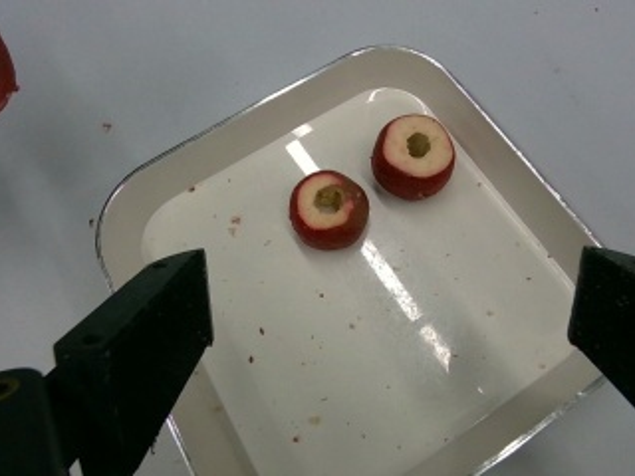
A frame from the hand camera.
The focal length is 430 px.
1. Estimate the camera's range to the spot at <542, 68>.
18.4 cm.
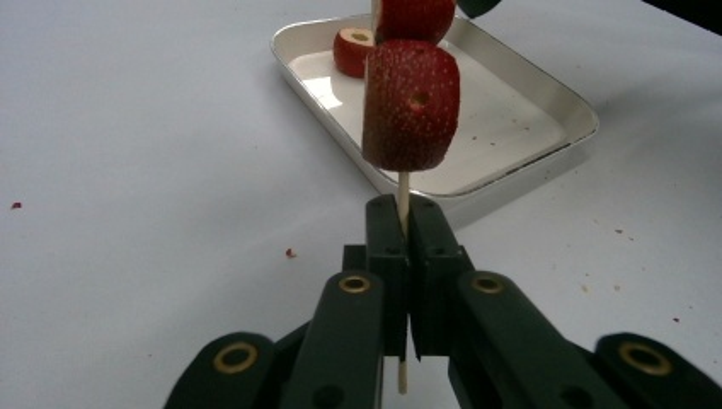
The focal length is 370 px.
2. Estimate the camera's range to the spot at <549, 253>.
16.1 cm.
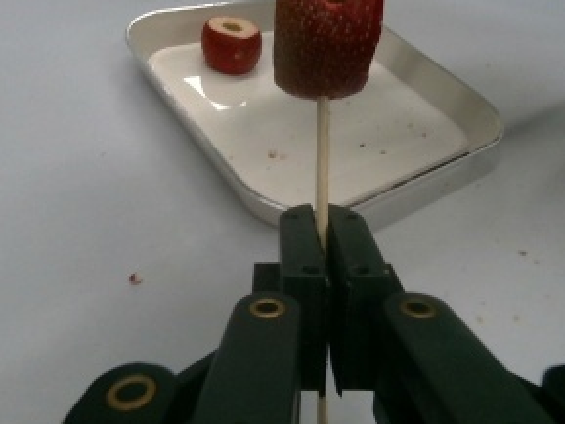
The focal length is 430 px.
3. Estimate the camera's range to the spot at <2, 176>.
15.3 cm.
